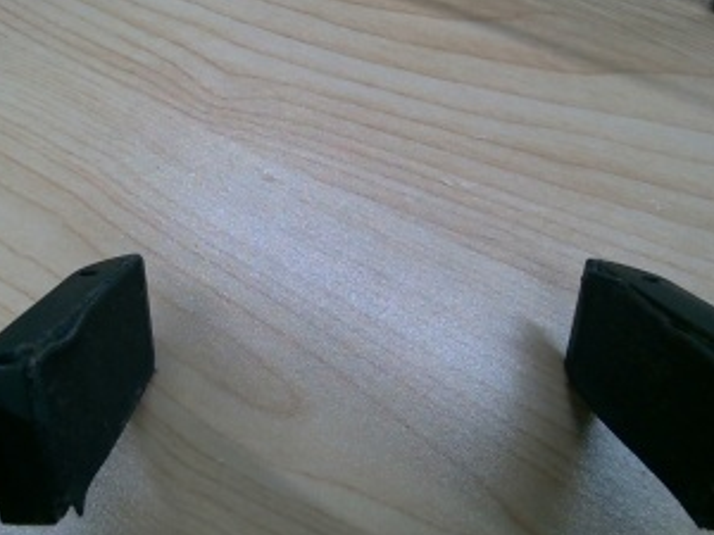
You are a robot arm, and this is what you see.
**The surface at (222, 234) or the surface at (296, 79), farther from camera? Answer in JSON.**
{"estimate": "surface at (296, 79)"}

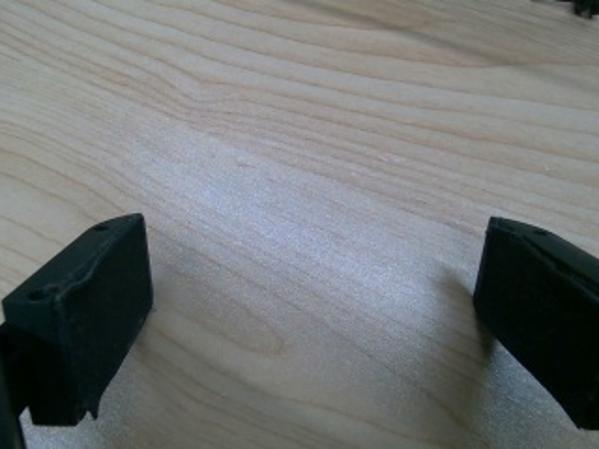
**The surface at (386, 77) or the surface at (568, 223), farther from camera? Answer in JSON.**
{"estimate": "surface at (386, 77)"}

